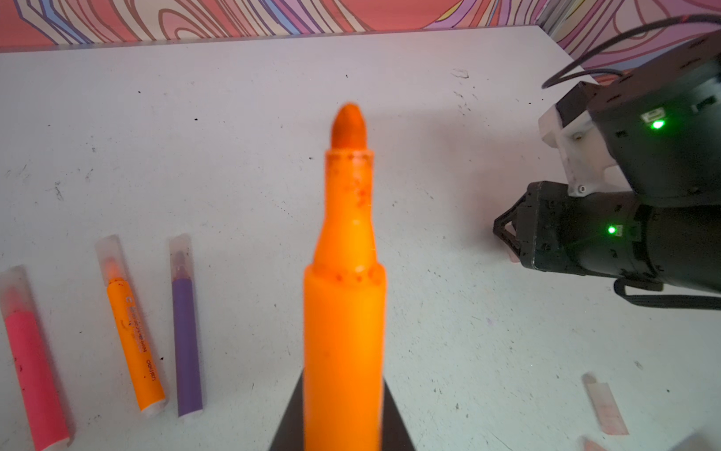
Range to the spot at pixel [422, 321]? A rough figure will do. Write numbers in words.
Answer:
two hundred eighty millimetres
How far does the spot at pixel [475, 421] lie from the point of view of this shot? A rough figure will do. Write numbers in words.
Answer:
two hundred fifty-three millimetres
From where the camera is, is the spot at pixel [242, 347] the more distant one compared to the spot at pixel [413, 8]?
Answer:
no
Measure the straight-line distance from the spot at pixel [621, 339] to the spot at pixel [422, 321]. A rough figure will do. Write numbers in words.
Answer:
two hundred seven millimetres
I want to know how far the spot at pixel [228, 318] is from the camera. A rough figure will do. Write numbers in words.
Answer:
two hundred forty-two millimetres
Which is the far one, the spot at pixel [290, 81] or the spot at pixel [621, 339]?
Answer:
the spot at pixel [290, 81]
